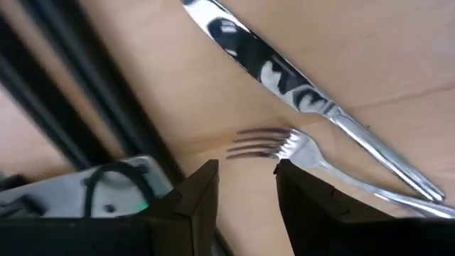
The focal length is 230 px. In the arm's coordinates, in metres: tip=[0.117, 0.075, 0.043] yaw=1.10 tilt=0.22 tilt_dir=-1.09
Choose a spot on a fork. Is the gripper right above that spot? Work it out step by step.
Fork: at (285, 145)
Going straight down, the gripper lands at: (254, 118)
Error right in the picture: about 0.023 m
Error up in the picture: about -0.020 m
Picture right, in the arm's axes = (cos(yaw), sin(yaw)) = (cos(1.10), sin(1.10)) = (0.454, 0.891)
Picture up, in the arm's axes = (-sin(yaw), cos(yaw)) = (-0.891, 0.454)
Move = error right * picture right + error up * picture up = 0.023 * (0.454, 0.891) + (-0.020) * (-0.891, 0.454) = (0.028, 0.011) m
Goal = tip + move = (0.117, 0.075) + (0.028, 0.011) = (0.145, 0.086) m
Length of the move = sqrt(0.028^2 + 0.011^2) = 0.030 m
Lined up (within 0.02 m)? 0.030 >= 0.02, so no
